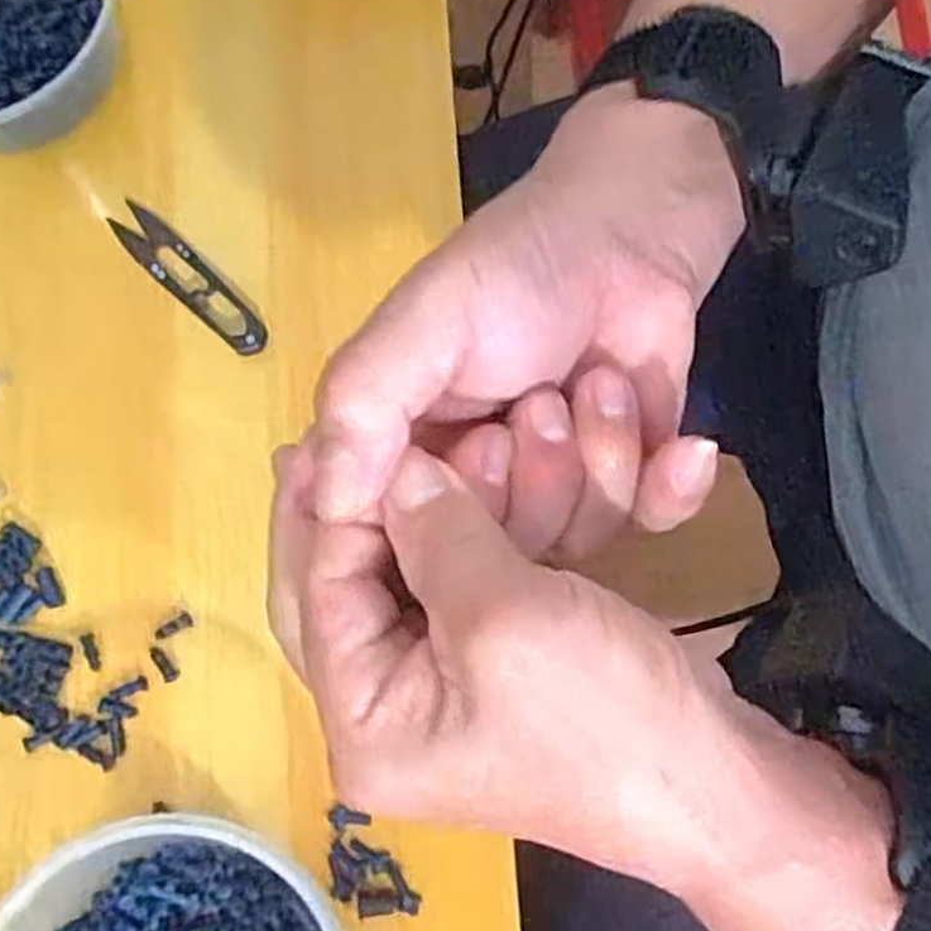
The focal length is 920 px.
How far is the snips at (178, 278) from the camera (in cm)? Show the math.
Opposite edges: (110, 213), (259, 355)
Physical size ≈ 9.9 cm
Size in pixels = sqrt((259 - 110)^2 + (355 - 213)^2) = 206 px
Depth = focal length * physical size / size in pixels = 920 * 9.9 / 206 = 44.2 cm
